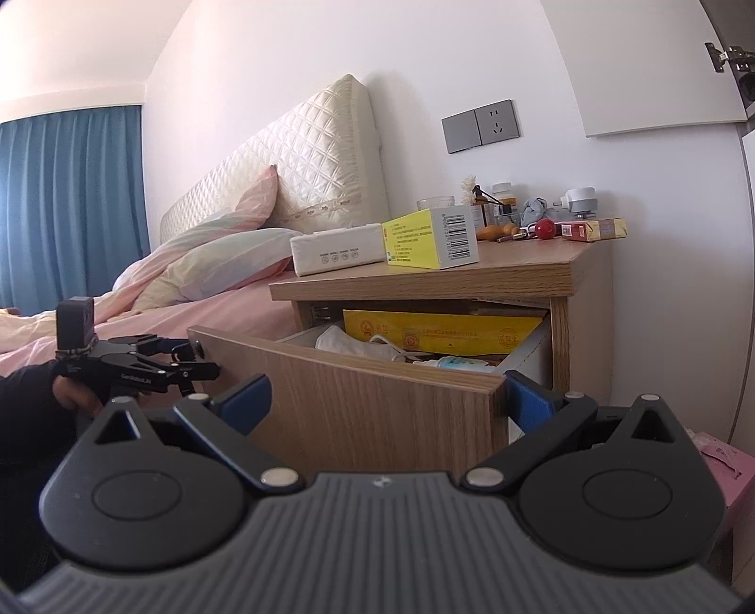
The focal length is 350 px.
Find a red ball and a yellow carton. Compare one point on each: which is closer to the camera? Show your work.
Red ball: pixel (543, 229), depth ≈ 43.1 cm
Yellow carton: pixel (428, 237), depth ≈ 29.1 cm
Depths: 29.1 < 43.1
Closer: yellow carton
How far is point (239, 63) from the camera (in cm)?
117.8
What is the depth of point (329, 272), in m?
0.481
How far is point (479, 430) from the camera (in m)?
0.113
